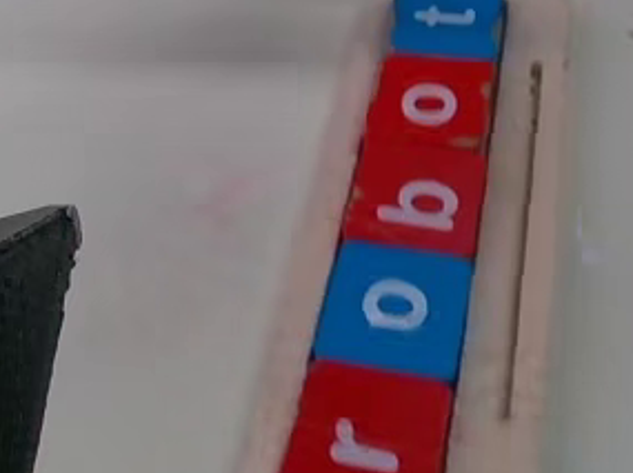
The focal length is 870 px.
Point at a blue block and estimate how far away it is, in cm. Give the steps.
Location: (394, 307)
Edges: (325, 297), (465, 321)
Apparent size = sqrt((465 - 325)^2 + (321 - 297)^2) = 142 px
True size ≈ 3.1 cm
Distance from the camera = focal length * true size / apparent size = 870 * 3.1 / 142 = 19.0 cm
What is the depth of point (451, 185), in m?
0.212
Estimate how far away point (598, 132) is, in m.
0.226
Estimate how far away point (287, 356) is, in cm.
19.1
